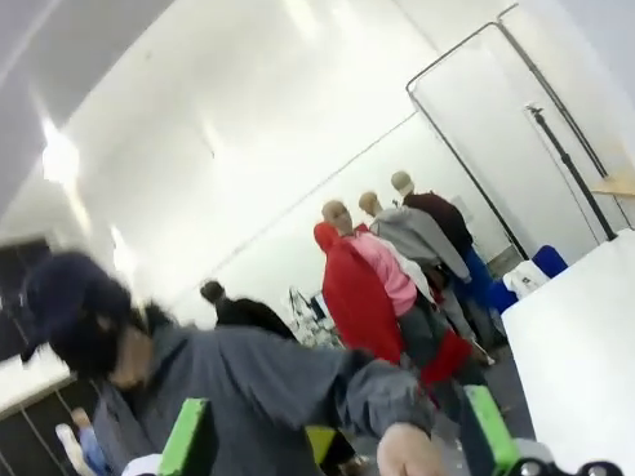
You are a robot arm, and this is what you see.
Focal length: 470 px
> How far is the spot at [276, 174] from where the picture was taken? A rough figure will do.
5.5 metres
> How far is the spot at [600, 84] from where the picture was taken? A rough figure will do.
1.2 metres
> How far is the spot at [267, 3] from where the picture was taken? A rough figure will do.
5.1 metres
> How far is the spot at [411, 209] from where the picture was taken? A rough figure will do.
3.2 metres
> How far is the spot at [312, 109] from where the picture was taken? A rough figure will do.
5.3 metres
